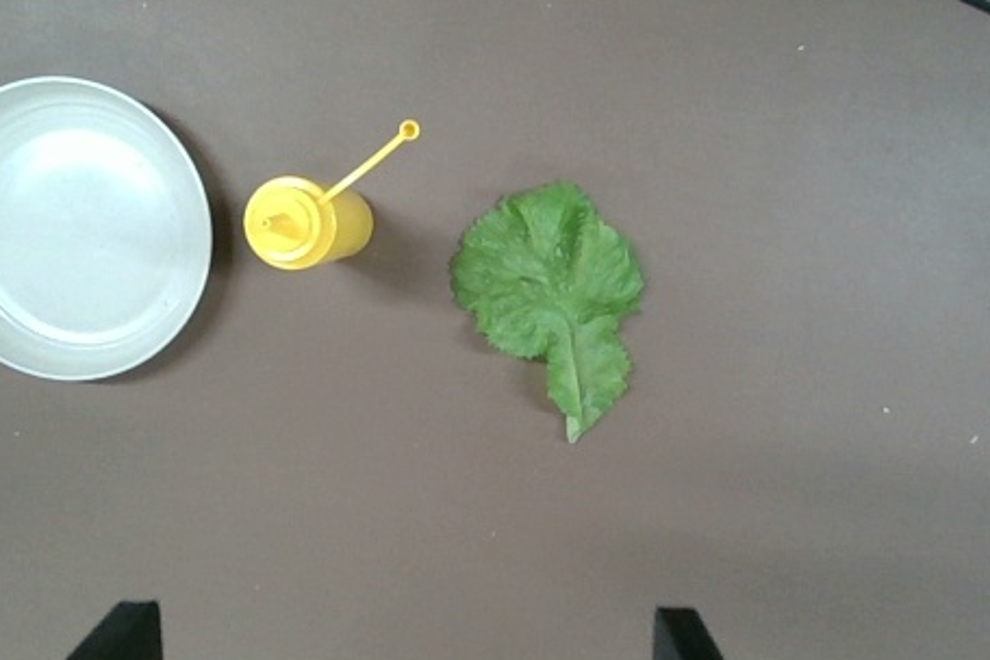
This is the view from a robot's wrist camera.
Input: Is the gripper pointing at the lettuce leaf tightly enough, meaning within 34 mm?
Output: nope
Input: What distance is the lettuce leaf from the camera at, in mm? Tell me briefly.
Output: From the lens, the lettuce leaf is about 547 mm away.
